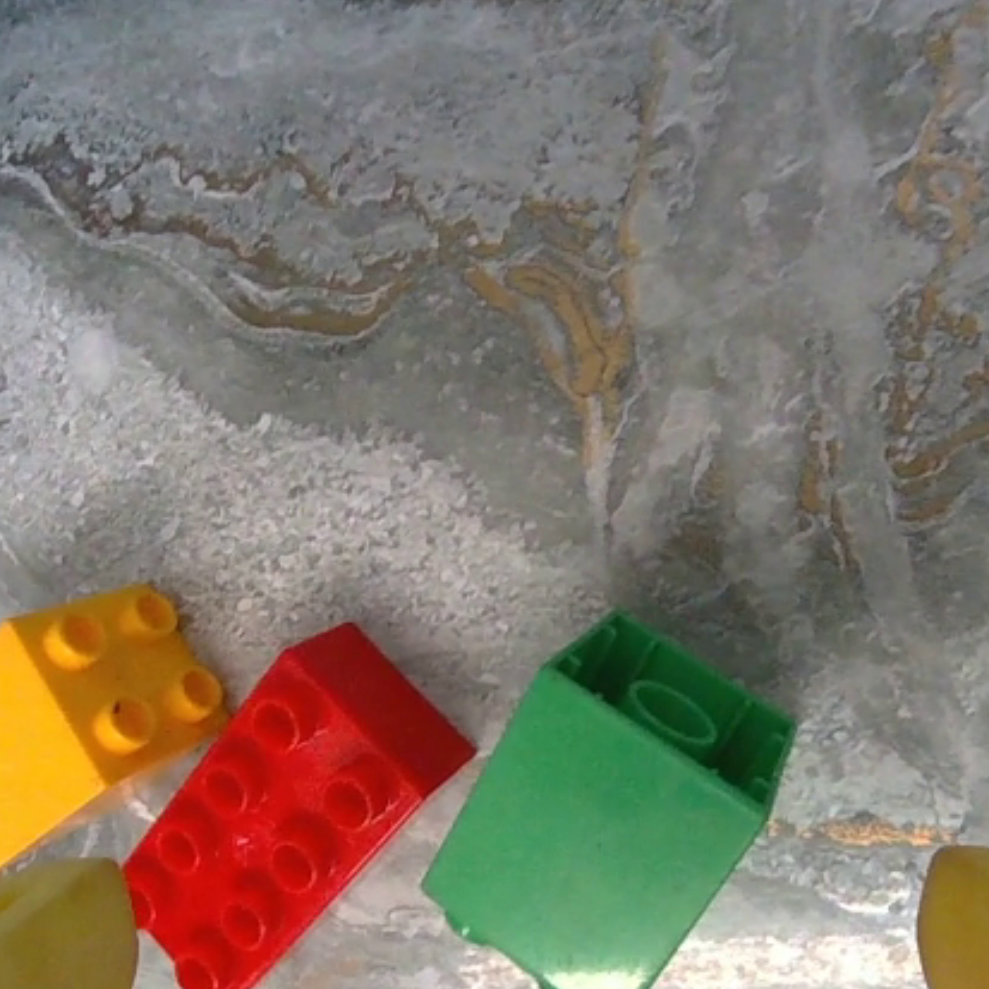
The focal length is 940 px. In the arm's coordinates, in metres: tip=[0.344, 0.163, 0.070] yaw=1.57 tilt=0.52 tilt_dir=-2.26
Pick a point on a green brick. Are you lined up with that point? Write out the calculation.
Green brick: at (614, 834)
Going straight down, the gripper lands at: (600, 817)
Error right in the image ≈ 0.002 m
Error up in the image ≈ -0.002 m
Image right, in the arm's axes = (cos(yaw), sin(yaw)) = (cos(1.57), sin(1.57)) = (0.001, 1.000)
Image up, in the arm's axes = (-sin(yaw), cos(yaw)) = (-1.000, 0.001)
Move = error right × image right + error up × image up = 0.002 × (0.001, 1.000) + (-0.002) × (-1.000, 0.001) = (0.002, 0.002) m
New position = tip + move = (0.344, 0.163) + (0.002, 0.002) = (0.346, 0.165) m
Length of the move = √(0.002² + 0.002²) = 0.003 m
Lined up (within 0.02 m)? 0.003 < 0.02, so yes
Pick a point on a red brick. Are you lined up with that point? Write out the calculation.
Red brick: at (288, 810)
Going straight down, the gripper lands at: (600, 817)
Error right in the image ≈ -0.055 m
Error up in the image ≈ -0.012 m
Image right, in the arm's axes = (cos(yaw), sin(yaw)) = (cos(1.57), sin(1.57)) = (0.001, 1.000)
Image up, in the arm's axes = (-sin(yaw), cos(yaw)) = (-1.000, 0.001)
Move = error right × image right + error up × image up = -0.055 × (0.001, 1.000) + (-0.012) × (-1.000, 0.001) = (0.012, -0.055) m
New position = tip + move = (0.344, 0.163) + (0.012, -0.055) = (0.356, 0.108) m
Length of the move = √(0.012² + (-0.055)²) = 0.056 m
Lined up (within 0.02 m)? 0.056 ≥ 0.02, so no
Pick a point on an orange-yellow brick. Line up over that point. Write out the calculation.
Orange-yellow brick: at (58, 726)
Going straight down, the gripper lands at: (600, 817)
Error right in the image ≈ -0.088 m
Error up in the image ≈ 0.002 m
Image right, in the arm's axes = (cos(yaw), sin(yaw)) = (cos(1.57), sin(1.57)) = (0.001, 1.000)
Image up, in the arm's axes = (-sin(yaw), cos(yaw)) = (-1.000, 0.001)
Move = error right × image right + error up × image up = -0.088 × (0.001, 1.000) + 0.002 × (-1.000, 0.001) = (-0.002, -0.088) m
New position = tip + move = (0.344, 0.163) + (-0.002, -0.088) = (0.342, 0.075) m
Length of the move = √((-0.002)² + (-0.088)²) = 0.088 m
Lined up before moving (within 0.02 m)? 0.088 ≥ 0.02, so no
